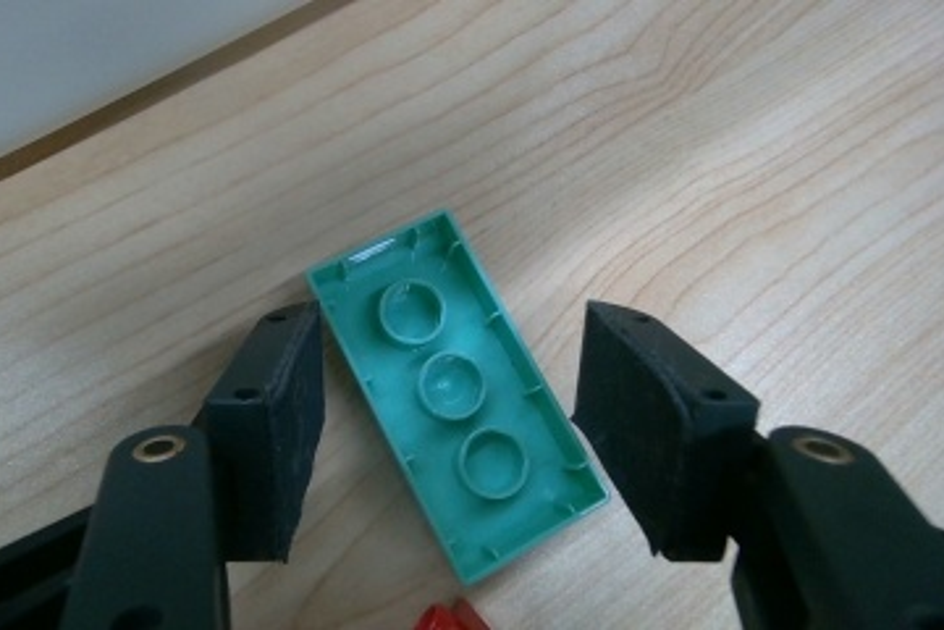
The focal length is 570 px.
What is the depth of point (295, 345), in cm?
8.2
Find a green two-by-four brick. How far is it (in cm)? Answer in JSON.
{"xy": [457, 395], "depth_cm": 11.0}
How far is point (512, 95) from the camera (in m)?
0.14
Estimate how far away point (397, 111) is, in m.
0.14
